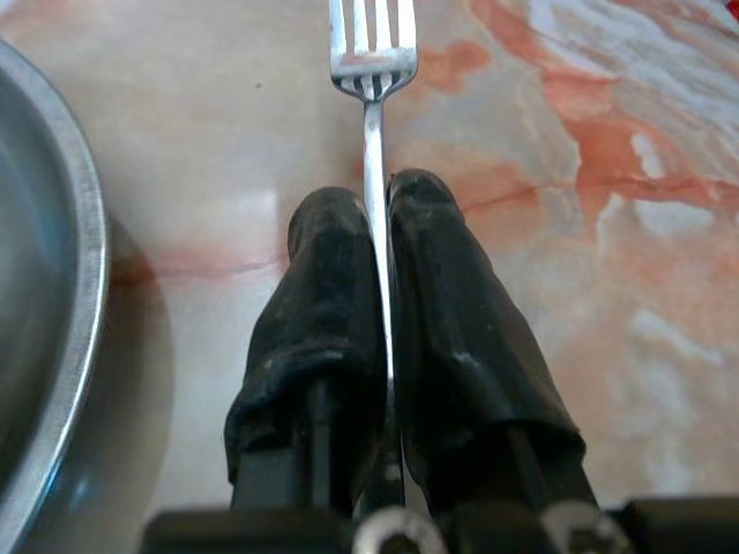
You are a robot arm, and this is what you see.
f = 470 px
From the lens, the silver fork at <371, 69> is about 12.5 centimeters away.
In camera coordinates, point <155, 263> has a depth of 11.2 centimeters.
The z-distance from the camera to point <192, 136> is 13.5 centimeters.
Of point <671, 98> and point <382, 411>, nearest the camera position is point <382, 411>.
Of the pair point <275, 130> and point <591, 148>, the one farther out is point <591, 148>.
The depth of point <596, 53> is 19.3 centimeters.
